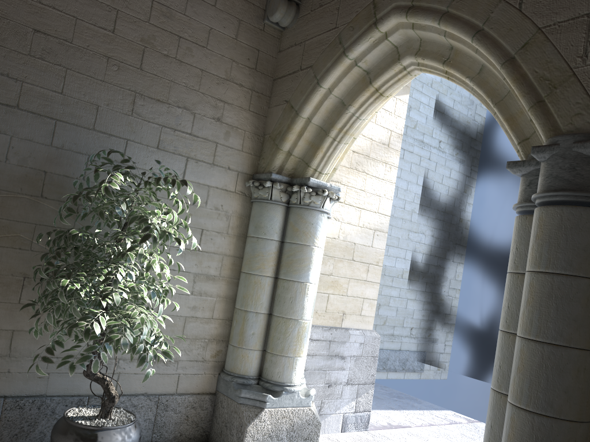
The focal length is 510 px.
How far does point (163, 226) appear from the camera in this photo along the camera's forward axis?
2353mm

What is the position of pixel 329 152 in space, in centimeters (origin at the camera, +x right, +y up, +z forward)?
(21, 57, 313)

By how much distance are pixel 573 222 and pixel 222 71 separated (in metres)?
2.24

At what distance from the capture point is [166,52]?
293 centimetres

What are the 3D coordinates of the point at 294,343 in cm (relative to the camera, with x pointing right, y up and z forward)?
(0, -61, 312)

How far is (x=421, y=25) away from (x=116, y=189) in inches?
65.1

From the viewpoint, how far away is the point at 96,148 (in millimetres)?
2733

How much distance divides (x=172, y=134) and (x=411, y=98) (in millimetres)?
4897

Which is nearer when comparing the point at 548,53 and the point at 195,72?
the point at 548,53

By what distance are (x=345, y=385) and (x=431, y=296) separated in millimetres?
1109

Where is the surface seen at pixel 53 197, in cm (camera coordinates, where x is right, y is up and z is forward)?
(-124, 24, 262)

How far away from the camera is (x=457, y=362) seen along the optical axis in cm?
407

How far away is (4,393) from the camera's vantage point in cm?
254

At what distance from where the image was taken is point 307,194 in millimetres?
3142

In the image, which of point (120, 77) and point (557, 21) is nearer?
point (557, 21)

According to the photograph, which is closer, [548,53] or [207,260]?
[548,53]

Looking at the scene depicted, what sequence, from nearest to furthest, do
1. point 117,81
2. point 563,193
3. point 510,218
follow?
1. point 563,193
2. point 117,81
3. point 510,218

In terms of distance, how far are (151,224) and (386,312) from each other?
5.21 meters

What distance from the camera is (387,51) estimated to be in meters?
2.75

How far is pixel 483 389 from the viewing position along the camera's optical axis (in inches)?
331

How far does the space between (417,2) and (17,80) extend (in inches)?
77.8

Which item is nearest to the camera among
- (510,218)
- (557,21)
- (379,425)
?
(557,21)

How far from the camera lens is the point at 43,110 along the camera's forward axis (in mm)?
2568
